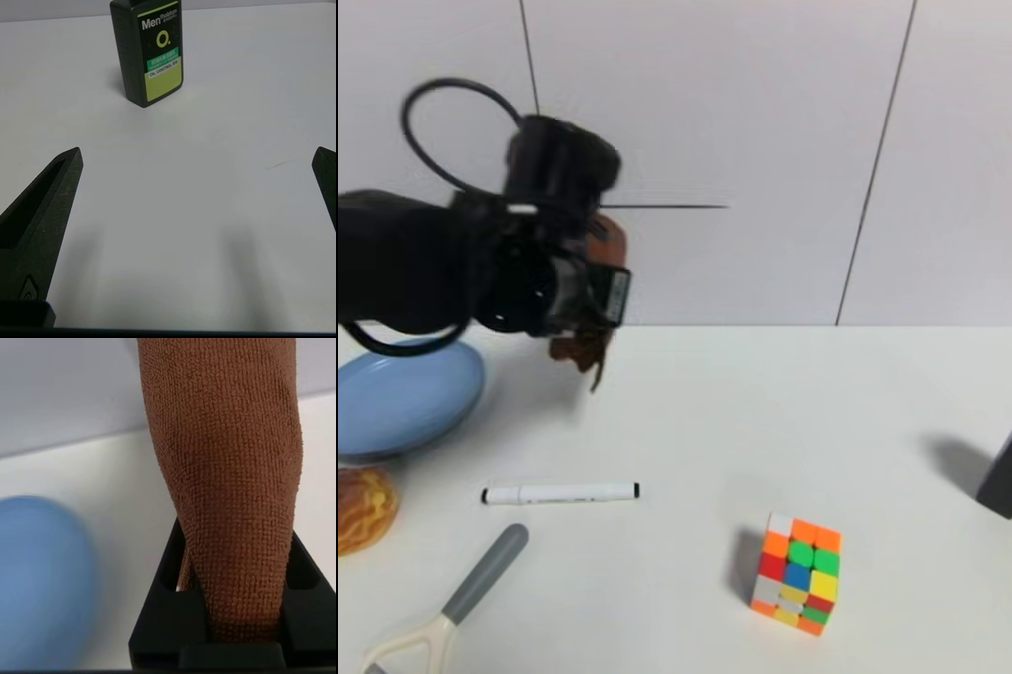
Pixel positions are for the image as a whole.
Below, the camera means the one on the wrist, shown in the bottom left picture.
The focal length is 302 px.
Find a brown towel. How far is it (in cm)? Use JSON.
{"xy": [226, 477], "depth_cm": 7.5}
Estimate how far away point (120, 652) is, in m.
0.275
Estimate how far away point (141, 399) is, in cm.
30.9
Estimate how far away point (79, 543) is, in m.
0.311
